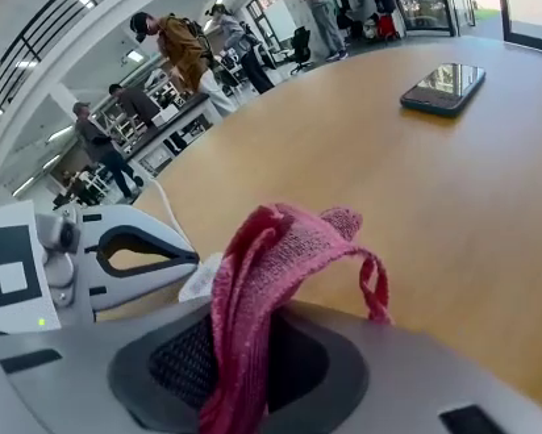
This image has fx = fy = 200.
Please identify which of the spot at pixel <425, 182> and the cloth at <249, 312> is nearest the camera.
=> The cloth at <249, 312>.
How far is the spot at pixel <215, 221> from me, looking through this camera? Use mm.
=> 249 millimeters.
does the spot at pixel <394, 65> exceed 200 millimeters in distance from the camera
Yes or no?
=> Yes.
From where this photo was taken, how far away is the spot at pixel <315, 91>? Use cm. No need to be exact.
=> 38 centimeters.
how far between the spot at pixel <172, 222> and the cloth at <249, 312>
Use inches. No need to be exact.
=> 10 inches.
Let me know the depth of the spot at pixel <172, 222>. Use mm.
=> 294 millimeters.
